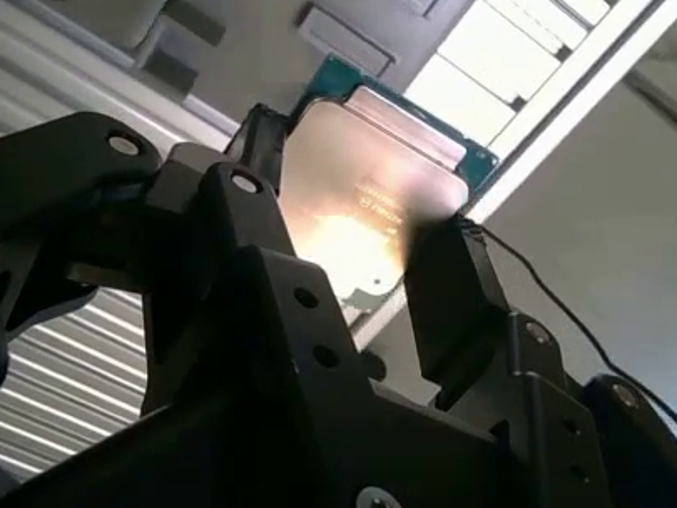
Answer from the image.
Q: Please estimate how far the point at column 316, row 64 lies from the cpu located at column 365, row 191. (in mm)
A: 259
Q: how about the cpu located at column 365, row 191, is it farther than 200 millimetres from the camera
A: No
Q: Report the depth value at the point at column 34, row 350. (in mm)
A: 516
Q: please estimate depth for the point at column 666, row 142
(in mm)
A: 1328
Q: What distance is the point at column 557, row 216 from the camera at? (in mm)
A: 1427
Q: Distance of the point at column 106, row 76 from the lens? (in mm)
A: 392
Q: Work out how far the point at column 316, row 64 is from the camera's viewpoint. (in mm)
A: 382
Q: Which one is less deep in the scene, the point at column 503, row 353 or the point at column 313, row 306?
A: point at column 313, row 306
